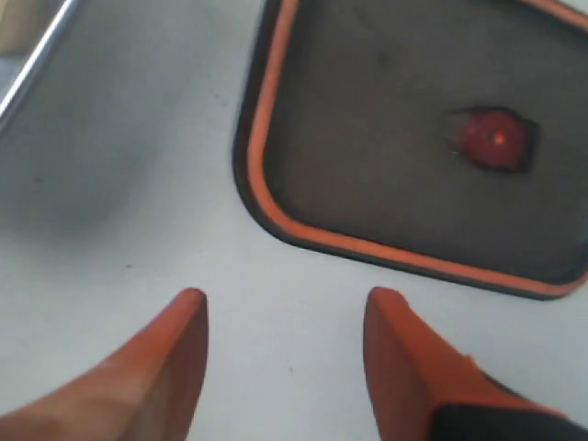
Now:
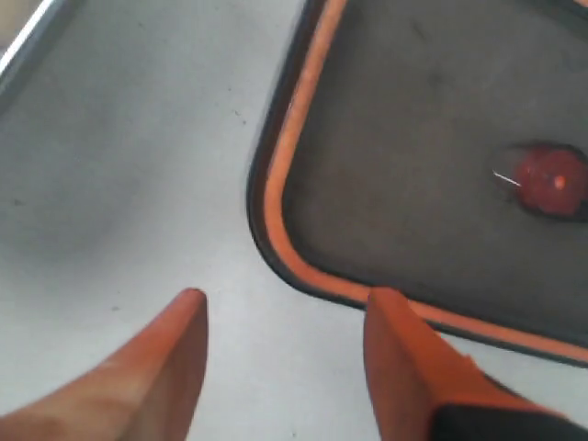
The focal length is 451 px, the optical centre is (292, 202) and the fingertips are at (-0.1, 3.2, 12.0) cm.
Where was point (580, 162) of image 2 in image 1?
[514, 121]
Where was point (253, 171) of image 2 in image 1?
[235, 144]
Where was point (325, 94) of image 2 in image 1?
[291, 75]
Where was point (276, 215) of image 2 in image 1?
[259, 179]
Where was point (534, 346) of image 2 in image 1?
[493, 281]
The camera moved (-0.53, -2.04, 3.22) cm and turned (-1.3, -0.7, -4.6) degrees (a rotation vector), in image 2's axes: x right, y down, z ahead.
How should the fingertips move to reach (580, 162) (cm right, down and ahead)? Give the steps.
Match in image 1: (514, 121)
Lens distortion: small
With the camera's turn undone = (514, 121) rotated by (1.3, 0.7, 4.6) degrees = (528, 128)
Disparity in x = 528 − 580 = -52 px
Pixels from centre = 528 − 292 = 236 px
Depth = (focal length × move right − pixels from centre × move ahead) ÷ disparity = (451 × (-0.53) − 236 × 3.22) ÷ (-52) = (-239.03 − 759.92) ÷ (-52) = -998.95 ÷ (-52) = 19.2 cm
Right of the camera ≈ 12.1 cm
Down from the camera ≈ -1.7 cm
From the fingertips = (right, down, depth) − fingertips = (12.1, -1.7, 19.2) − (-0.1, 3.2, 12.0) = (12.2, -4.9, 7.2) cm
Would closing now pinch that exact spot? no
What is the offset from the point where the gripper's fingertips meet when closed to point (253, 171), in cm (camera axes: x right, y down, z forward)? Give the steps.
Match in image 1: (235, 144)
Lens distortion: small
With the camera's turn undone = (235, 144) rotated by (1.3, 0.7, 4.6) degrees = (246, 129)
Disparity in y = 129 − 171 = -42 px
Pixels from centre = 129 − 202 = -73 px
Depth = (focal length × move down − pixels from centre × move ahead) ÷ disparity = (451 × (-2.04) − (-73) × 3.22) ÷ (-42) = (-920.04 − (-235.06)) ÷ (-42) = -684.98 ÷ (-42) = 16.3 cm
Right of the camera = (x − centre x) × depth ÷ focal length = (253 − 292) × 16.3 ÷ 451 = -1.4 cm
Down from the camera = (y − centre y) × depth ÷ focal length = (171 − 202) × 16.3 ÷ 451 = -1.1 cm
From the fingertips = (right, down, depth) − fingertips = (-1.4, -1.1, 16.3) − (-0.1, 3.2, 12.0) = (-1.3, -4.3, 4.3) cm
Would closing now pinch that exact spot? no
